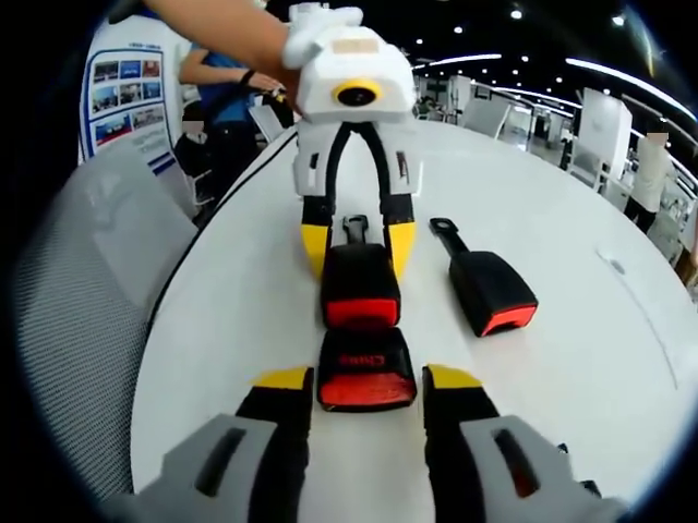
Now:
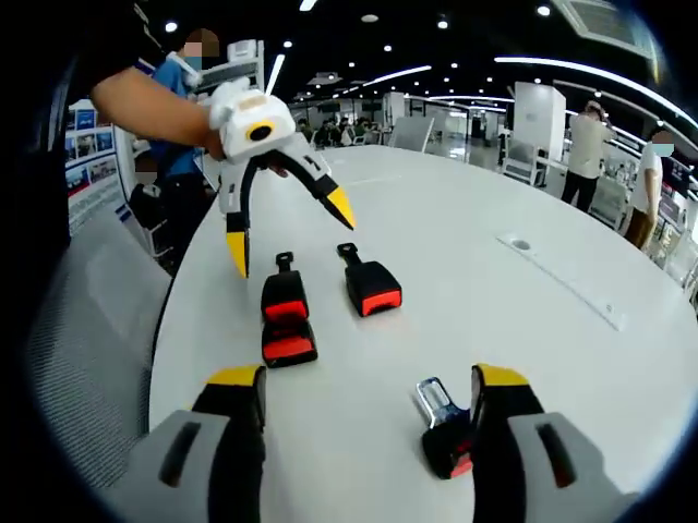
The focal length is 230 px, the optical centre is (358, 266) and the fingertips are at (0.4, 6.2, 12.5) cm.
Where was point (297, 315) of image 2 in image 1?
[384, 321]
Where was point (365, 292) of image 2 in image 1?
[491, 302]
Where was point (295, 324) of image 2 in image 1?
[379, 337]
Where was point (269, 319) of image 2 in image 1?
[336, 322]
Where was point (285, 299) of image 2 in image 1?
[365, 293]
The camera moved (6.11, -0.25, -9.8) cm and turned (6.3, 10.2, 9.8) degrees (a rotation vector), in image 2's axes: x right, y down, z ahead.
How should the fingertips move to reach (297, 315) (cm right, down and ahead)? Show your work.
Same point in image 1: (384, 321)
Lens distortion: small
Without the rotation = (384, 321) rotated by (-6.3, -10.2, -9.8) degrees = (355, 346)
Disparity in x = 355 - 297 = 58 px
Pixels from centre = 355 - 358 = -3 px
Depth = (focal length * move right - pixels from centre * move ahead) / disparity = (230 * 6.11 - (-3) * (-9.8)) / 58 = (1405.3 - 29.4) / 58 = 1375.9 / 58 = 23.7 cm
Right of the camera ≈ -6.5 cm
Down from the camera ≈ 5.2 cm
From the fingertips = (right, down, depth) - fingertips = (-6.5, 5.2, 23.7) - (0.4, 6.2, 12.5) = (-6.9, -1.0, 11.2) cm
If I closed now, would that point be between the fingertips? no
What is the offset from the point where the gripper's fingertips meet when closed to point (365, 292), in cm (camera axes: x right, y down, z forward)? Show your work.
Same point in image 1: (491, 302)
Lens distortion: too large to triangulate
Depth ≈ 23.8 cm
Right of the camera = (x - centre x) * depth / focal length = (365 - 358) * 23.8 / 230 = 0.7 cm
Down from the camera = (y - centre y) * depth / focal length = (292 - 266) * 23.8 / 230 = 2.7 cm
From the fingertips = (right, down, depth) - fingertips = (0.7, 2.7, 23.8) - (0.4, 6.2, 12.5) = (0.3, -3.5, 11.3) cm
If I closed now, would that point be between the fingertips? no
